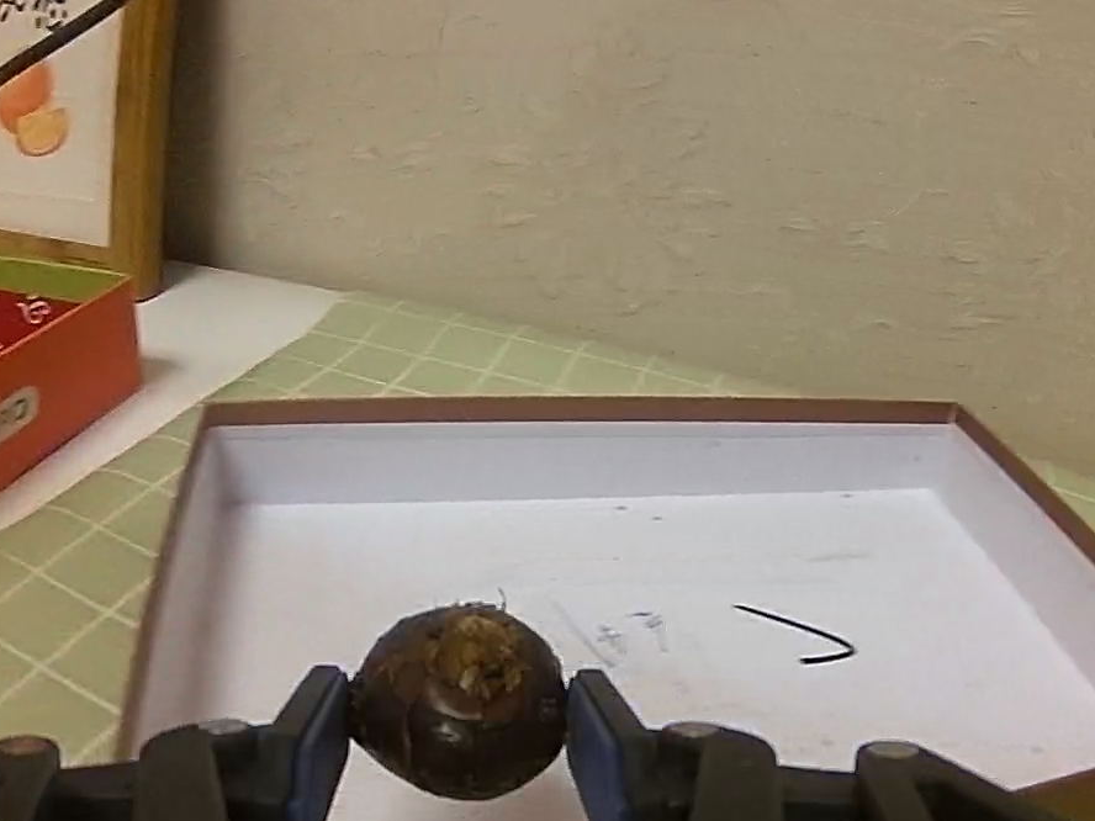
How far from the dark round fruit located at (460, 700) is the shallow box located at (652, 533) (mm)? It's about 233mm.
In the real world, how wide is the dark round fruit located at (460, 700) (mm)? I'd estimate 34mm.
